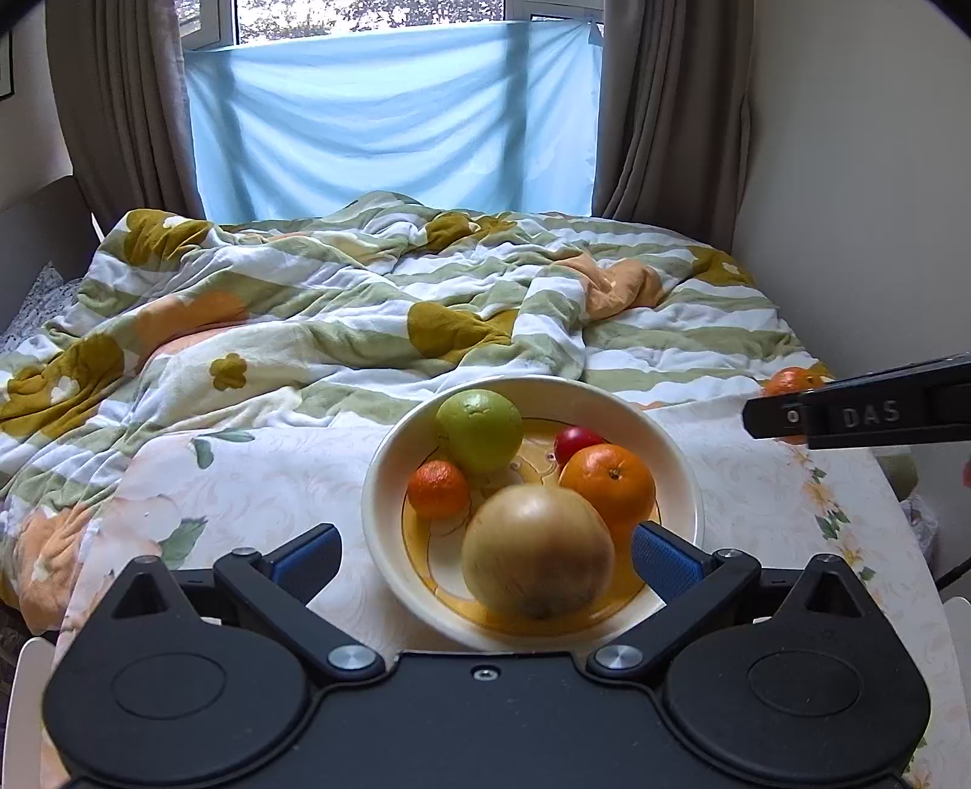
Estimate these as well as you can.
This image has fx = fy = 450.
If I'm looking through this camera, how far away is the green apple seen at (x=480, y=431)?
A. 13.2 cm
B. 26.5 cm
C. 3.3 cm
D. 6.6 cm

B.

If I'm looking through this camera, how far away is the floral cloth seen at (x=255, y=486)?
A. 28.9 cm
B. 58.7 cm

A.

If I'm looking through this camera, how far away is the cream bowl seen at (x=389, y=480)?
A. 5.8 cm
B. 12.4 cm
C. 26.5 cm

C.

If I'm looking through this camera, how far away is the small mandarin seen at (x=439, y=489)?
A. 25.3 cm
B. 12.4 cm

A.

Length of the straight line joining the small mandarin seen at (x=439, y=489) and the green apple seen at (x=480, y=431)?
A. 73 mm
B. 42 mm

B.

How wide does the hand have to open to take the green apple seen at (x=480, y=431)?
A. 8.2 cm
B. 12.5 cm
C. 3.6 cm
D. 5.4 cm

D.

